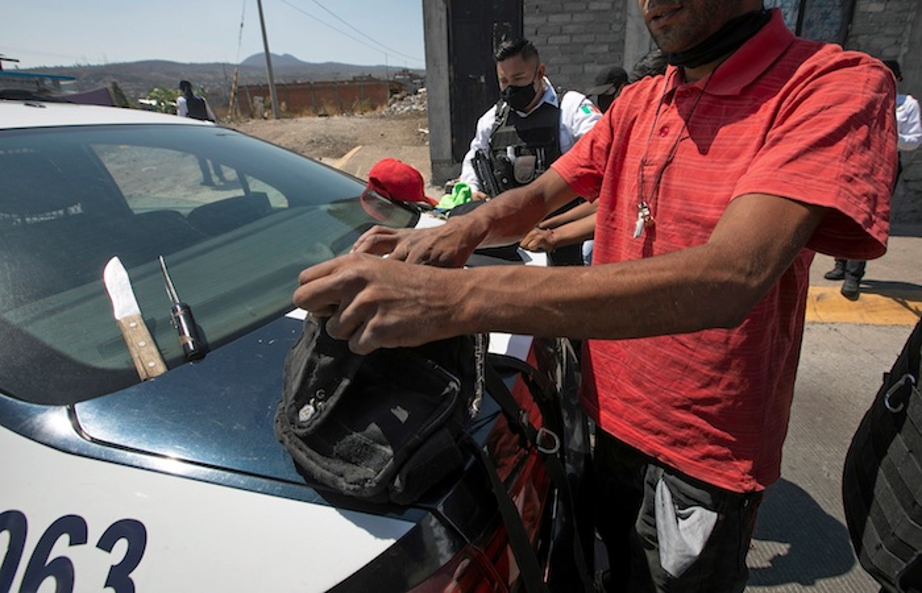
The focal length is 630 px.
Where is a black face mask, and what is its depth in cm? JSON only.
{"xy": [723, 40], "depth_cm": 88.6}
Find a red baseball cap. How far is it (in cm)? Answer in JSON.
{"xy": [398, 182], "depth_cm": 163.0}
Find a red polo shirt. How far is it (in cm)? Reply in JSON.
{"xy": [688, 191], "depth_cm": 89.9}
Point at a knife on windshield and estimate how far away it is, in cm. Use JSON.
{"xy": [132, 322], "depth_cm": 102.6}
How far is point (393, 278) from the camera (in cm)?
68.2
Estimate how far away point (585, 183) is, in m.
1.149
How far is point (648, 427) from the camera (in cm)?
103.2
